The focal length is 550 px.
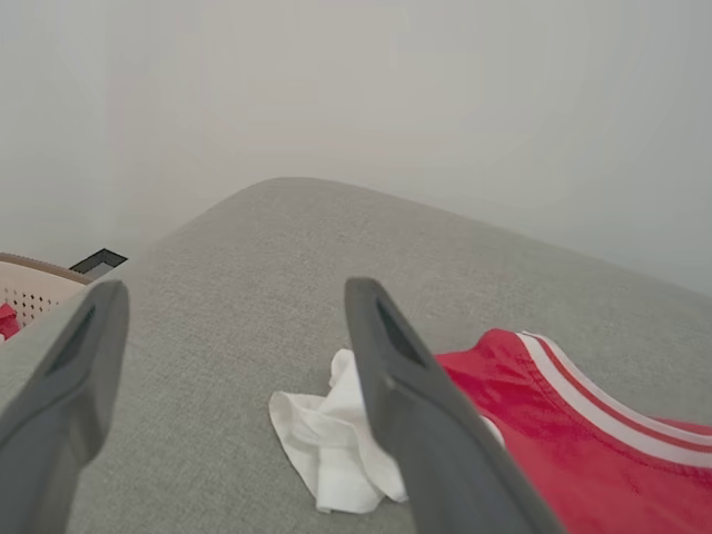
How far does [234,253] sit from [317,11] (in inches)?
14.10

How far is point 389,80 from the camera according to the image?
2.093 ft

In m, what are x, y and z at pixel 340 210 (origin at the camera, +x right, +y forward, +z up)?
(-0.014, 0.490, 0.050)

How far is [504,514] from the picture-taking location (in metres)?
0.066

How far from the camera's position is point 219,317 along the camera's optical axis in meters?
0.338

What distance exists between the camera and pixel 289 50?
0.647 meters

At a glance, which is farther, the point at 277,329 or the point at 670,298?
the point at 670,298

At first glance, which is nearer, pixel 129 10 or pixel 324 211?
pixel 324 211

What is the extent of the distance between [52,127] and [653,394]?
2.368 ft

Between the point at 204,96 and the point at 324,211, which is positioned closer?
the point at 324,211

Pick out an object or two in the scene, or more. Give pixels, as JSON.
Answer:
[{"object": "garment", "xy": [646, 510]}]

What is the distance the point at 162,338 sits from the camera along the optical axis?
31.7cm

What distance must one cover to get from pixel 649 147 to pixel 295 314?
450mm

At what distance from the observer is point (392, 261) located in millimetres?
425

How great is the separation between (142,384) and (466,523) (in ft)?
0.855

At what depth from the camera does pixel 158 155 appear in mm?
782

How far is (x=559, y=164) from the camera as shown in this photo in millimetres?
641

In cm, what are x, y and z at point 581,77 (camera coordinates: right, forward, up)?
(22.6, 59.0, 19.4)
